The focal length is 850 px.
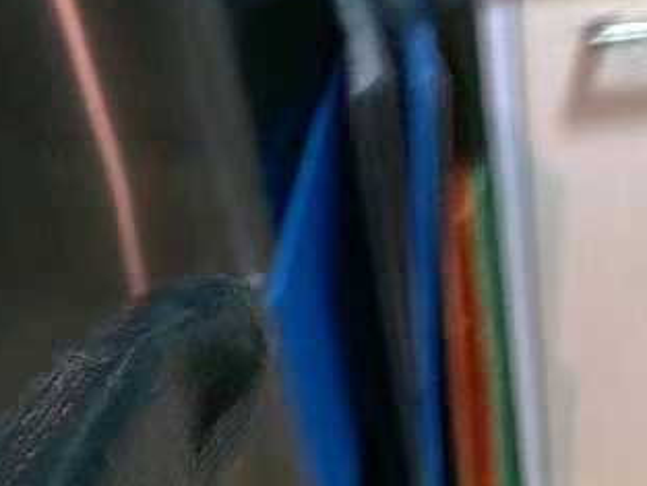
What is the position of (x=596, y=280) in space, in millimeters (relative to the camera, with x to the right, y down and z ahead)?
(206, 28, 610)

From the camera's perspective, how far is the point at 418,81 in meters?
0.460

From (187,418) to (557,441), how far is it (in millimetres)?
666

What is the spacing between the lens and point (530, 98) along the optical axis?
545mm

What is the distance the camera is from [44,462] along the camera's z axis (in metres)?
0.067

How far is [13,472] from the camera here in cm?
6.6

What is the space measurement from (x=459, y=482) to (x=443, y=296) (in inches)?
6.73

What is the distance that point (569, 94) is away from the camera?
0.541 m

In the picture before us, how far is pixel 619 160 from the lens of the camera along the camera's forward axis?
0.559 m

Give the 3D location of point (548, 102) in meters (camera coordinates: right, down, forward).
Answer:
(0.151, -0.095, 0.545)

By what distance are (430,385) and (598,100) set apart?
0.221m

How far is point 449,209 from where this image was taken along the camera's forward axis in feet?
1.685

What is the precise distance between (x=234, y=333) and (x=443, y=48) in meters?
0.491

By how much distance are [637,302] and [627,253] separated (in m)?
0.046

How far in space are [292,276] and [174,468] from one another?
400 millimetres

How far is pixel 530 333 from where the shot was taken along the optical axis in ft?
2.094

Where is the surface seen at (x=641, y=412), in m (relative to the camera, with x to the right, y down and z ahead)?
(0.266, 0.142, 0.670)

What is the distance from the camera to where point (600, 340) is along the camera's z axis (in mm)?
637
